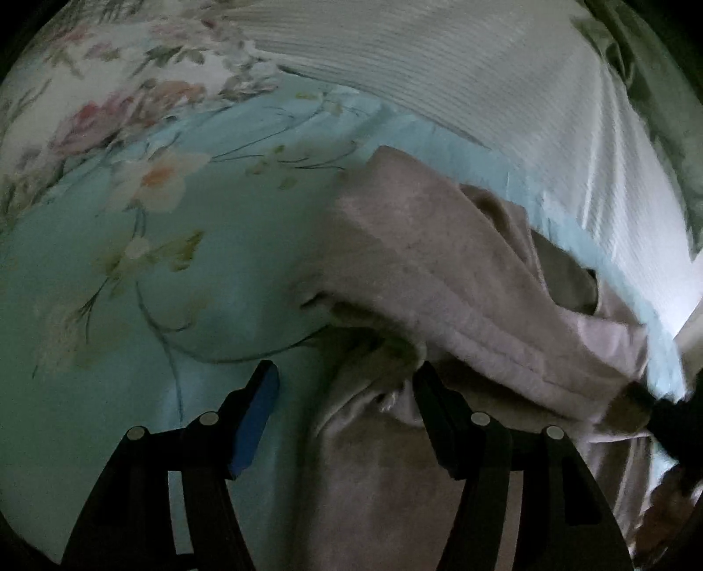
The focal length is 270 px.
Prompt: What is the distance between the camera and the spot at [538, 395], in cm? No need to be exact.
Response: roughly 13 centimeters

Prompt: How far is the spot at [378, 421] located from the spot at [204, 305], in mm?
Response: roughly 111 millimeters

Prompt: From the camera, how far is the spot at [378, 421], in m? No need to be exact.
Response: roughly 0.12 meters

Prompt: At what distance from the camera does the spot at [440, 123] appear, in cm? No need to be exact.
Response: roughly 33 centimeters

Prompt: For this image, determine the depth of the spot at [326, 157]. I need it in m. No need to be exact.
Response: roughly 0.22 meters

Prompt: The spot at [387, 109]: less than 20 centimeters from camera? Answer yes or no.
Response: no

